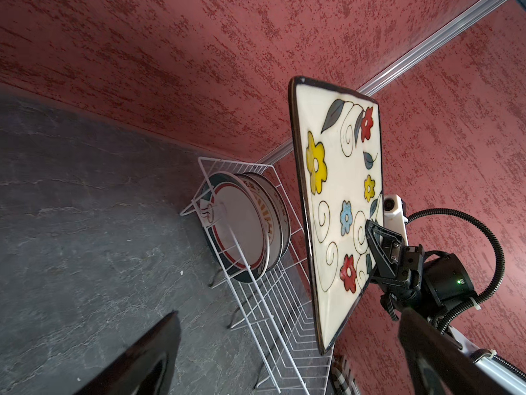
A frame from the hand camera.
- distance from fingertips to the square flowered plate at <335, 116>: 0.168 m
